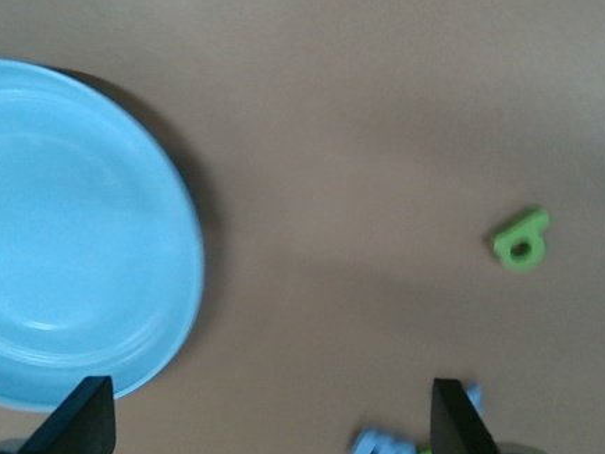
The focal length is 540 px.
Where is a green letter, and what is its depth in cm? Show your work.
Position in the image: (522, 238)
Endpoints: (498, 259), (547, 227)
Size in the image = √((547 − 498)² + (259 − 227)²) = 59 px
Physical size ≈ 3.2 cm
Distance = focal length × physical size ÷ size in the image = 540 × 3.2 ÷ 59 = 29.3 cm
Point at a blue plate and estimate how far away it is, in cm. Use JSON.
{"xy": [10, 227], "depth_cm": 30.3}
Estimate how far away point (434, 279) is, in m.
0.30
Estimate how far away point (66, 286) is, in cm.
31.1
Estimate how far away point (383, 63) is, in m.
0.27
